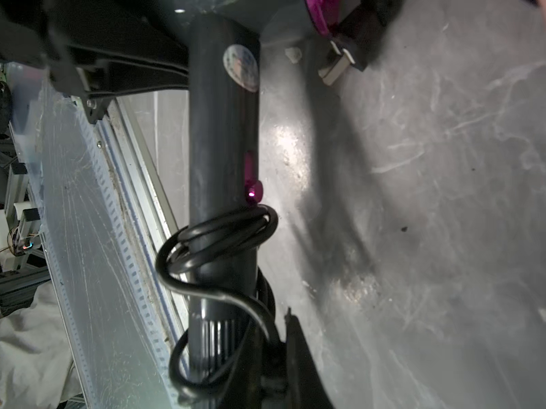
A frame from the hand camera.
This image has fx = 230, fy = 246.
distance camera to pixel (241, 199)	9.7 cm
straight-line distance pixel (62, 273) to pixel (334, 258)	62.3 cm
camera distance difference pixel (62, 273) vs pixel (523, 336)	38.9 cm
